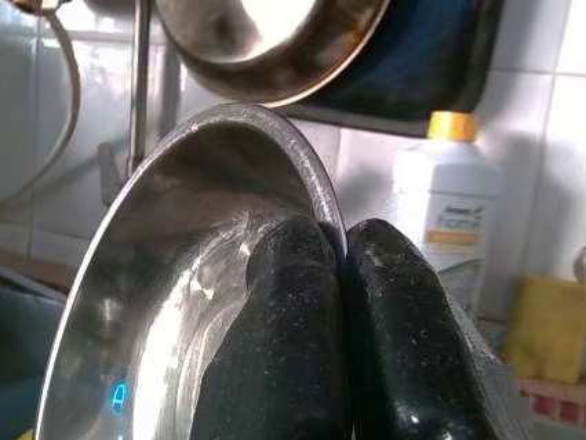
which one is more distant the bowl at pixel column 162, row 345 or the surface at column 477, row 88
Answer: surface at column 477, row 88
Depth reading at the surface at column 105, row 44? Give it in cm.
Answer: 62.1
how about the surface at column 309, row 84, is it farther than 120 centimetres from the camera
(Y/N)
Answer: N
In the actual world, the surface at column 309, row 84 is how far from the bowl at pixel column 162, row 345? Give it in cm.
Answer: 34.9
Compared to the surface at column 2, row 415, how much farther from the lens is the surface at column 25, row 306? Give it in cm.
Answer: 8.5
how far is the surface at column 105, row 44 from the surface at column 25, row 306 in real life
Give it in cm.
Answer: 30.2
